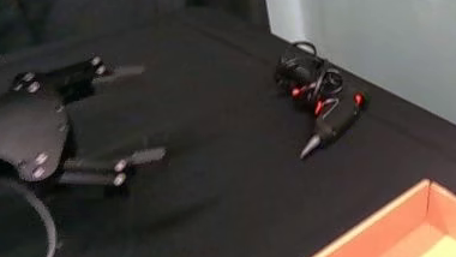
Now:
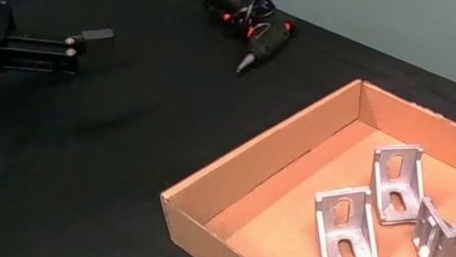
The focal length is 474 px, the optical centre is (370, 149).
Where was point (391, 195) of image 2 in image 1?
out of view
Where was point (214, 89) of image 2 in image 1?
[276, 178]
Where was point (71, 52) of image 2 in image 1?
[120, 179]
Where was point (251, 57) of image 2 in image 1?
[316, 139]
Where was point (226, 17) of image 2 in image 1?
[294, 92]
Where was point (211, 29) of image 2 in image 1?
[281, 100]
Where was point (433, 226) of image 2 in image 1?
out of view
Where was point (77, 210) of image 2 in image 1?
out of view
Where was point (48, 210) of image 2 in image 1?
out of view
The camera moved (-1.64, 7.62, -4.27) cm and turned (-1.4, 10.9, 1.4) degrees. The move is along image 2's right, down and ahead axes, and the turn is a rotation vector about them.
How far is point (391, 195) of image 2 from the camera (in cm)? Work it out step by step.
In image 1: out of view, so can't triangulate
Estimated depth ~ 35.5 cm
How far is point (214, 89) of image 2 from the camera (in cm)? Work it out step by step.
In image 1: (276, 178)
Lens distortion: small
With the camera's turn undone = (276, 178) rotated by (1.4, -10.9, -1.4) degrees = (178, 171)
Shift in y = 171 - 89 = 82 px
Pixels from centre = 171 - 149 = 22 px
Depth = (focal length * move down - pixels from centre * move ahead) / shift = (474 * 7.62 - 22 * (-4.27)) / 82 = (3611.88 - (-93.94)) / 82 = 3705.82 / 82 = 45.2 cm
